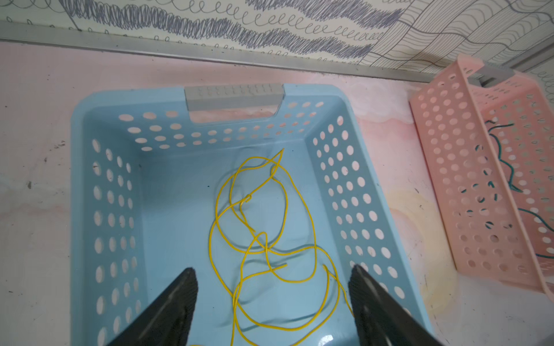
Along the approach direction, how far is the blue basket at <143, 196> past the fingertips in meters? 0.090 m
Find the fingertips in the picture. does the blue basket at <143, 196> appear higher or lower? higher
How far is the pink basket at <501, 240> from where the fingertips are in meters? 0.298 m
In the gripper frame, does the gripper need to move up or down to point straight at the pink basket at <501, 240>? down
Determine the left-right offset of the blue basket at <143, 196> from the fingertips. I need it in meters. 0.122 m to the left
